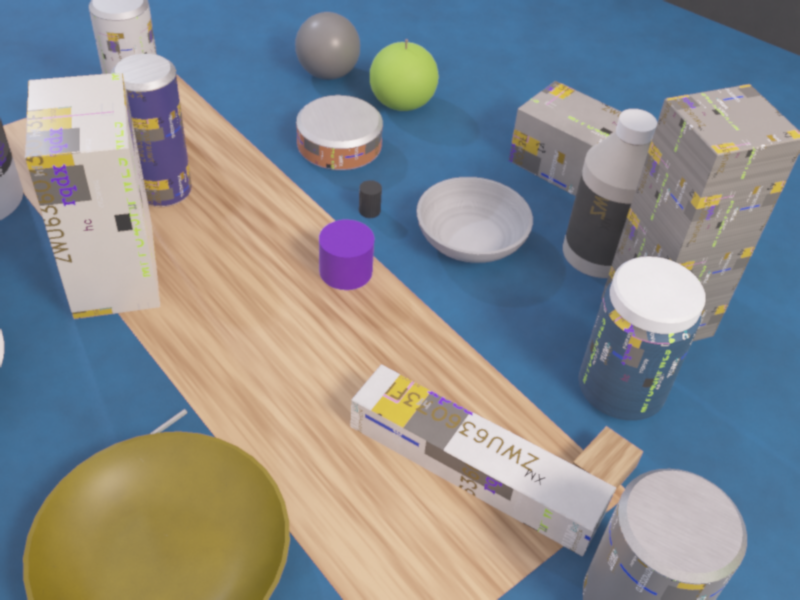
Question: What's the depth of the can at 157,127 in this frame?
Answer: The depth is 77.5 centimetres.

Question: Please tell me the depth of point 734,237 as seen from the camera.
Answer: Depth: 67.7 centimetres.

Question: Guess how far the block at 609,458 is from the lens.
Answer: About 65.6 centimetres from the camera.

Question: How far away from the viewer does point 500,15 sit?
Answer: Somewhere near 112.1 centimetres.

Question: what is distance of the cylinder at 346,254 to the camera
Answer: Roughly 75.7 centimetres.

Question: Tell me the distance from the camera to point 339,60.
Answer: Looks like 96.1 centimetres.

Question: what is distance of the bottle at 607,194 to the camera
Answer: The camera is 74.9 centimetres from the bottle at 607,194.

Question: In this image, which is closer: point 639,586 or point 402,240?
Answer: That's point 639,586.

